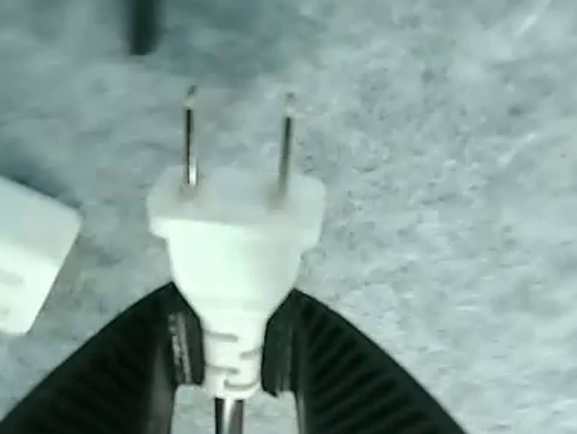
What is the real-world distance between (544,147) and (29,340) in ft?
0.467

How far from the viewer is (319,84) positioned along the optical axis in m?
0.135

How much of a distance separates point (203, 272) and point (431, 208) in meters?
0.065

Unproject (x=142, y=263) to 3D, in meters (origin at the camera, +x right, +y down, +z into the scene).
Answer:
(-0.036, 0.011, 0.171)

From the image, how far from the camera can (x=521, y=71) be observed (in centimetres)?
13.1

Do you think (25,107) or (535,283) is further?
(535,283)

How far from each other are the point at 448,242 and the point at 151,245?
0.231 feet

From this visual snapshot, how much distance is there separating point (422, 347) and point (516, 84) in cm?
8.1

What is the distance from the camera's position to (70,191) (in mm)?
157

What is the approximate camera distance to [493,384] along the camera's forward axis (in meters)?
0.196

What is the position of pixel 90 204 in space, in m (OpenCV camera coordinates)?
(-0.046, -0.003, 0.159)

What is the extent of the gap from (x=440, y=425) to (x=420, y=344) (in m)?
0.095

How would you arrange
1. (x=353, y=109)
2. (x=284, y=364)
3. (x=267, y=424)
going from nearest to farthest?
(x=284, y=364), (x=353, y=109), (x=267, y=424)

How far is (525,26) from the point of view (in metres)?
0.125

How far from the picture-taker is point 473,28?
0.125 metres

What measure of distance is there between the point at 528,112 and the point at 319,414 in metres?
0.076

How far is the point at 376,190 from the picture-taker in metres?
0.152

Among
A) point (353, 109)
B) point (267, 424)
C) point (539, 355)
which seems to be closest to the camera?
point (353, 109)

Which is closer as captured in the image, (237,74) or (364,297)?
(237,74)

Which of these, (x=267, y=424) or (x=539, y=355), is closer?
(x=539, y=355)

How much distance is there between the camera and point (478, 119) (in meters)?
0.139

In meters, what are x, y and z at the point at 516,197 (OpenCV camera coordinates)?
(0.050, -0.004, 0.152)

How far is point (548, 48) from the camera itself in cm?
12.8
